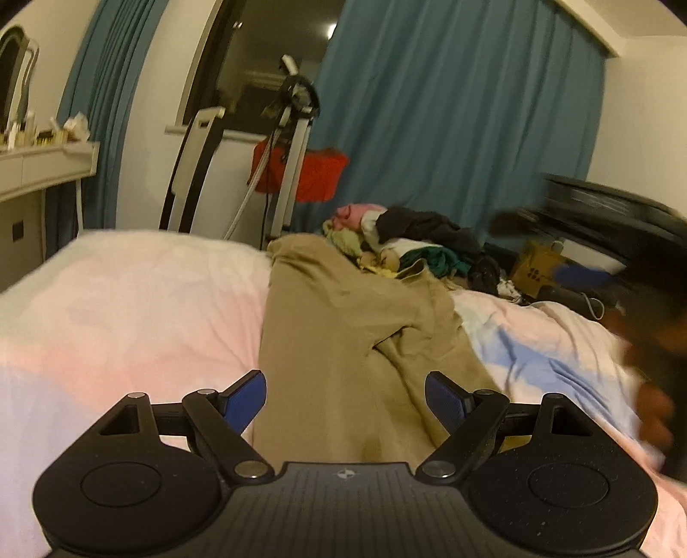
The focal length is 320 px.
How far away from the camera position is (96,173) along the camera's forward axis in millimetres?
1117

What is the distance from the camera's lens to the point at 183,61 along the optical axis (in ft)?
3.544

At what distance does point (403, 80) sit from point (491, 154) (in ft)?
1.952

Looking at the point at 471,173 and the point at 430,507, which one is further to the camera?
the point at 471,173

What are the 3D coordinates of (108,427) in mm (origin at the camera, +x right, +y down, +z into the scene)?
(-68, 37, 66)

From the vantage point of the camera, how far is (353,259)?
4.018 feet

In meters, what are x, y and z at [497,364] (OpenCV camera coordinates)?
(0.215, 0.096, 0.411)

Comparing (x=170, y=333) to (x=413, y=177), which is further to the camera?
(x=413, y=177)

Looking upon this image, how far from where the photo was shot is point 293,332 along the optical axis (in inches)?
12.00

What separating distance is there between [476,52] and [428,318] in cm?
154.7

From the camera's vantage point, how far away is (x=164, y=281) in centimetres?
32.9

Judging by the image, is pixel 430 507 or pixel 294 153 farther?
pixel 294 153

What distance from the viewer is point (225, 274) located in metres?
0.399

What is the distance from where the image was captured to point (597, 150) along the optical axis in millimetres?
1374

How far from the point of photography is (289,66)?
778 mm

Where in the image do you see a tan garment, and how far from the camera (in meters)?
(344, 335), 0.320 meters

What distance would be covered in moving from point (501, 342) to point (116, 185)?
68.63 inches

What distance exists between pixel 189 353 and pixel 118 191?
5.221 feet

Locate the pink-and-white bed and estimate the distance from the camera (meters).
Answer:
(129, 309), 0.263 meters
